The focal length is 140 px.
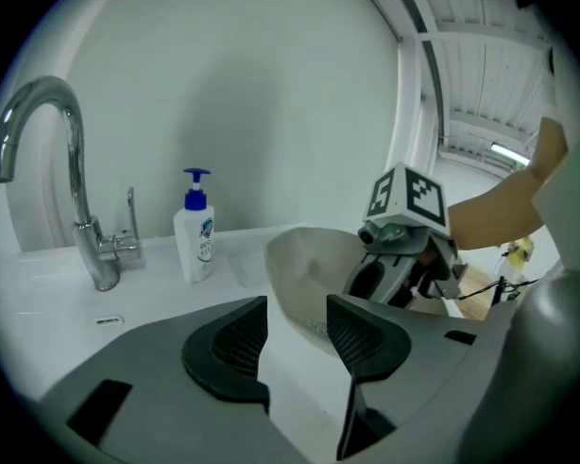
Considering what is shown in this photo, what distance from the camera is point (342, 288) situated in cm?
28.7

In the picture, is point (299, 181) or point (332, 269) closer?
point (332, 269)

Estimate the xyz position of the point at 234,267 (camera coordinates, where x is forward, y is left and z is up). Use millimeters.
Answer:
(266, 108, -70)

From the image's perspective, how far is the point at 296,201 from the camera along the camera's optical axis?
1.781 feet

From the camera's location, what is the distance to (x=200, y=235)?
18.2cm

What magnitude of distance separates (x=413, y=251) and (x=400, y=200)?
4.5cm

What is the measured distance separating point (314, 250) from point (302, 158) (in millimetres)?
345

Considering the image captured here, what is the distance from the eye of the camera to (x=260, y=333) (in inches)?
3.06

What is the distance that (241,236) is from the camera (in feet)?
1.021

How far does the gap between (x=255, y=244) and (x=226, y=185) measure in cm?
18.9

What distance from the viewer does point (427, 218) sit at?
0.093m

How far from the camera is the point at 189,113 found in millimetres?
235

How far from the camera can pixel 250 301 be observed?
0.081 metres

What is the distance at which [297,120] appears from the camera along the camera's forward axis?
1.310ft

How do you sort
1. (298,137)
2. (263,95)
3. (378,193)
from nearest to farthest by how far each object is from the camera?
1. (378,193)
2. (263,95)
3. (298,137)

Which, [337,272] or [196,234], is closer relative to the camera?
[196,234]

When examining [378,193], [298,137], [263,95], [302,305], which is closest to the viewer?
[378,193]

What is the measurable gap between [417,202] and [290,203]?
1.493 ft

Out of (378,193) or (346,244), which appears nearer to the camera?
(378,193)

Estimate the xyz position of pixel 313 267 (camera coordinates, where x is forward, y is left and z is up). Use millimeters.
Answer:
(320, -53, -83)

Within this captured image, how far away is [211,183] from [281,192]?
23.4 cm

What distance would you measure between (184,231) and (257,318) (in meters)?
0.153

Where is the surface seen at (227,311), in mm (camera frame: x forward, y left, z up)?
(66, 33, -41)
